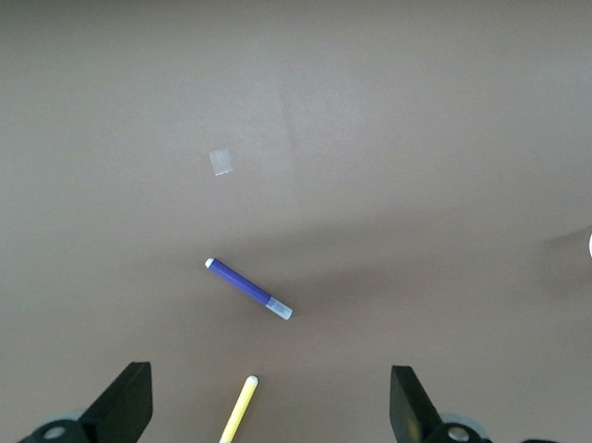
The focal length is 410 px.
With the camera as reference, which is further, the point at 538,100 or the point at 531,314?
the point at 531,314

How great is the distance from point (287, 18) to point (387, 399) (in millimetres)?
532

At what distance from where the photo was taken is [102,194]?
1.708 feet

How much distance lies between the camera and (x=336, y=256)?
1.782ft

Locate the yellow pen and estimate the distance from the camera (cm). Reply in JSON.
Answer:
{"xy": [236, 417], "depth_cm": 55.6}

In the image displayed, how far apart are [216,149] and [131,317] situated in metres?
0.254

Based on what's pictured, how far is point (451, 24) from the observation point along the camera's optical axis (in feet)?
1.662

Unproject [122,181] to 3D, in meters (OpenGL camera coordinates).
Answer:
(-0.223, 0.051, -0.520)

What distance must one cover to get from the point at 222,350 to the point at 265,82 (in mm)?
361

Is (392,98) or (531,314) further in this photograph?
(531,314)

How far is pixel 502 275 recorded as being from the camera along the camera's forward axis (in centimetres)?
55.5

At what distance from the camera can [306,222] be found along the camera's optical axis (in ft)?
1.755

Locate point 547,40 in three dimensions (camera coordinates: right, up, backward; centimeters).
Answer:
(32.3, 23.3, -51.3)

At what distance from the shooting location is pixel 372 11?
50.1 cm

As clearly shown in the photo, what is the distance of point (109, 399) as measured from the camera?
122 mm

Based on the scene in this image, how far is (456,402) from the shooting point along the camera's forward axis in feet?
1.898

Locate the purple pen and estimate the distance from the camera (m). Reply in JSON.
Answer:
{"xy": [250, 289], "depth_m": 0.535}

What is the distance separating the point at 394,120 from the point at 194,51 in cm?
26.6
